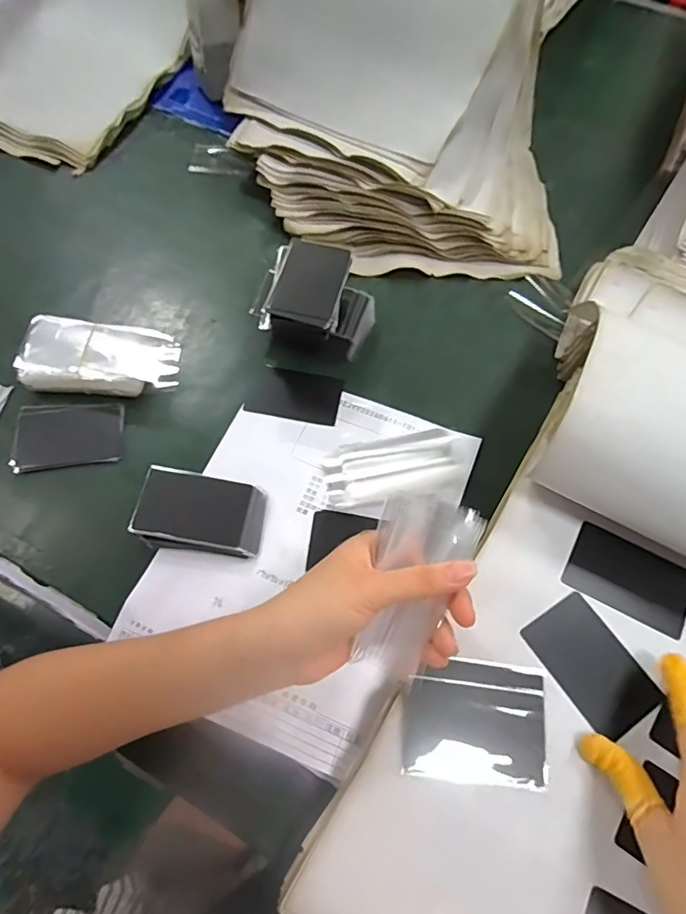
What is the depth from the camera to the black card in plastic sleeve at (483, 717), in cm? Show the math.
Edges: (401, 725), (545, 725)
Actual size across the view ~ 9.1 cm
Apparent size = 545 - 401 = 144 px
Focal length ~ 510 px
Distance from the camera = focal length * actual size / apparent size = 510 * 9.1 / 144 = 32.2 cm
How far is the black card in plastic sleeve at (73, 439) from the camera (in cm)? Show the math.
Edges: (13, 441), (123, 435)
Actual size across the view ~ 9.5 cm
Apparent size = sqrt((123 - 13)**2 + (441 - 435)**2) = 110 px
Distance from the camera = focal length * actual size / apparent size = 510 * 9.5 / 110 = 44.0 cm
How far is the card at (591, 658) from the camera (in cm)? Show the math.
Edges: (547, 610), (638, 723)
Actual size across the view ~ 9.7 cm
Apparent size = sqrt((638 - 547)**2 + (723 - 610)**2) = 145 px
Distance from the camera = focal length * actual size / apparent size = 510 * 9.7 / 145 = 34.1 cm
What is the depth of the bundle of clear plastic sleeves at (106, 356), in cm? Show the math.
Edges: (18, 350), (179, 370)
Actual size across the view ~ 14.4 cm
Apparent size = sqrt((179 - 18)**2 + (370 - 350)**2) = 162 px
Distance from the camera = focal length * actual size / apparent size = 510 * 14.4 / 162 = 45.3 cm
